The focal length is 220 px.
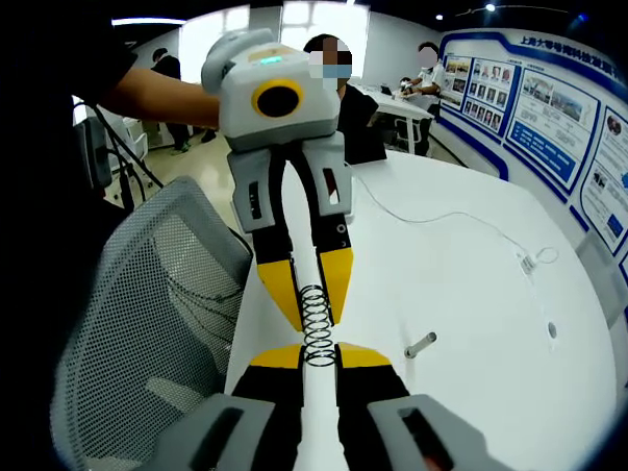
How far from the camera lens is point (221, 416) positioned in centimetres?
4.3

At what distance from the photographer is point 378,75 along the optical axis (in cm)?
333.6

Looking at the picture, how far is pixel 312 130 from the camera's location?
0.121 metres

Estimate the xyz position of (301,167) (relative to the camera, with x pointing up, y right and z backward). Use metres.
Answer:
(0.047, -0.009, -0.146)

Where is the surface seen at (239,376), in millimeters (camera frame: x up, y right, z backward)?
(-159, -87, -201)

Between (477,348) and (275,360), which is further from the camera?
(477,348)

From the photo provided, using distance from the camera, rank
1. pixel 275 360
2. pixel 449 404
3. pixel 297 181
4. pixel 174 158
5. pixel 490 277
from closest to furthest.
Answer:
pixel 275 360 < pixel 449 404 < pixel 490 277 < pixel 297 181 < pixel 174 158

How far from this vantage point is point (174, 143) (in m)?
2.690

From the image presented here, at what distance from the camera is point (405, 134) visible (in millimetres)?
2049

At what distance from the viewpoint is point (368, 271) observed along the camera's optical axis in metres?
0.324

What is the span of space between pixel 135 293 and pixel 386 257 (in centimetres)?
35.6

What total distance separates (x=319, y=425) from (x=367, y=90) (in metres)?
3.436

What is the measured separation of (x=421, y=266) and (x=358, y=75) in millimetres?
4465

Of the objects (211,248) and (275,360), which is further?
(211,248)

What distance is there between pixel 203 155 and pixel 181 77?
2.786 metres

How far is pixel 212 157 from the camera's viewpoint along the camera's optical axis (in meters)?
2.430

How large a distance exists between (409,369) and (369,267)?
0.165 m

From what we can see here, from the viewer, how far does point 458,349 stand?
0.225m

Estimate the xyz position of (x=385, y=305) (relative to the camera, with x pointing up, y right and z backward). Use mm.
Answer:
(-97, 98, -280)

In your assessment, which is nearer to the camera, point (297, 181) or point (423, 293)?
point (423, 293)

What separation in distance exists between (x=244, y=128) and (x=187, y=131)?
3.445 meters

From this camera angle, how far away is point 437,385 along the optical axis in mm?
192

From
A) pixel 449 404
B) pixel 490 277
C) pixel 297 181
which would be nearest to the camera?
pixel 449 404
